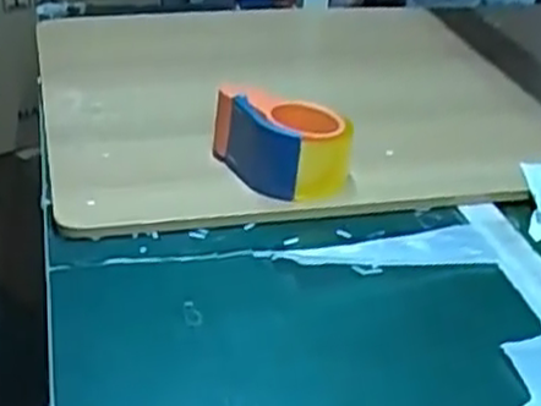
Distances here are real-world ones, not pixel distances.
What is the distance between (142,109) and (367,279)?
398 millimetres

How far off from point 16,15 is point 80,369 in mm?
1172

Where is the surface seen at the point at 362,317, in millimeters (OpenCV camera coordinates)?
(78, 97, 742)

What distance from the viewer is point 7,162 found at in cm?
180.1

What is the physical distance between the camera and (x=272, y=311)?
0.733m

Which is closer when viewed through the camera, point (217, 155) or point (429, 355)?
point (429, 355)

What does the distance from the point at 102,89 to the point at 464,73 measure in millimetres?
466

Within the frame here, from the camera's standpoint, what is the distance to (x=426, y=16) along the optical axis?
1420mm

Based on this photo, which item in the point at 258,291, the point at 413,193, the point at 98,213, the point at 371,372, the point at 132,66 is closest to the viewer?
the point at 371,372

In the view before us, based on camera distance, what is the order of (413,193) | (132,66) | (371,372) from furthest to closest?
(132,66), (413,193), (371,372)

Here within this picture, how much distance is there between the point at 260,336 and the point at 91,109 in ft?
1.483

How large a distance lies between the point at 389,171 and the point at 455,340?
11.26 inches

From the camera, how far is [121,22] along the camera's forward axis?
1331 millimetres

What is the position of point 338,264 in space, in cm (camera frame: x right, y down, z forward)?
(6.1, 5.6, 79.5)

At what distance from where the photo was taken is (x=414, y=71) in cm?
119.9

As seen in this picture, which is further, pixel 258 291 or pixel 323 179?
pixel 323 179

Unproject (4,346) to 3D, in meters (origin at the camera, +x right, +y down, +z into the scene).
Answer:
(-0.532, 0.287, 1.732)

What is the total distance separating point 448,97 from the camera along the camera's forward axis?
3.626 feet

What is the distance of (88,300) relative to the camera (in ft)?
2.441

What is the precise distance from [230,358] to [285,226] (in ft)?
0.668

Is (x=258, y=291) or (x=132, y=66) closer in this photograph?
(x=258, y=291)

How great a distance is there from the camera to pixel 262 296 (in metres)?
0.750

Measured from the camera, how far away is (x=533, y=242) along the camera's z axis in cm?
85.4
